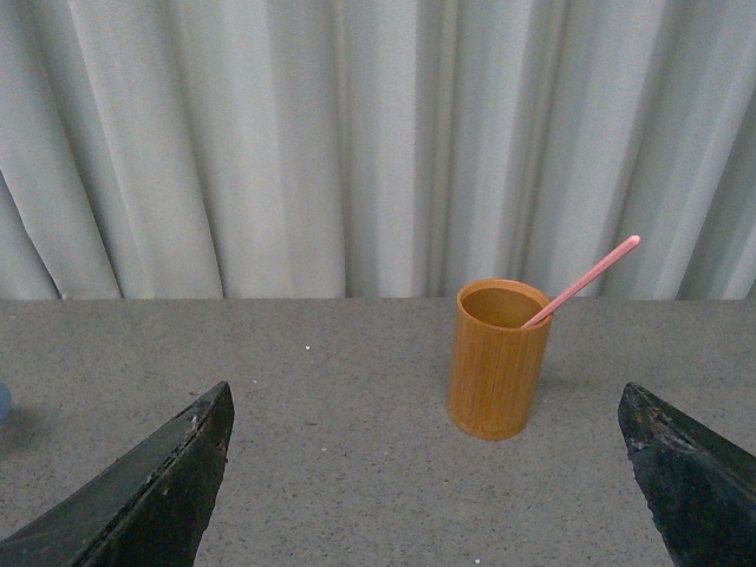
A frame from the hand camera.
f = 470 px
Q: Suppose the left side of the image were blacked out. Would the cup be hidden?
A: no
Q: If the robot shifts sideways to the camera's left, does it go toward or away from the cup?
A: away from
